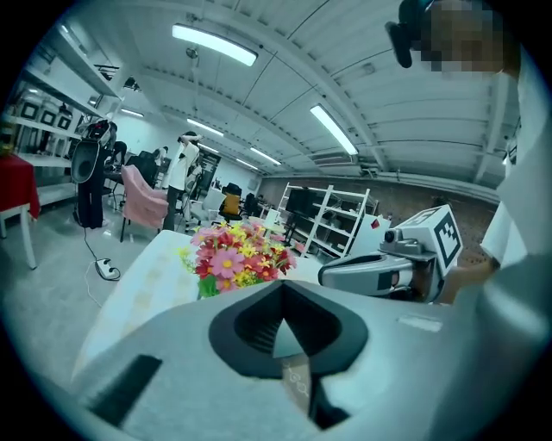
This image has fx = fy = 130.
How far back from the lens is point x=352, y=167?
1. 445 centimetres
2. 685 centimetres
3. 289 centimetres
3.
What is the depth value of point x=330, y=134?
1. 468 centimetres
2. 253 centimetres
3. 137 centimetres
2.
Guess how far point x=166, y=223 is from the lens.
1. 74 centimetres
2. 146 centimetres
2.
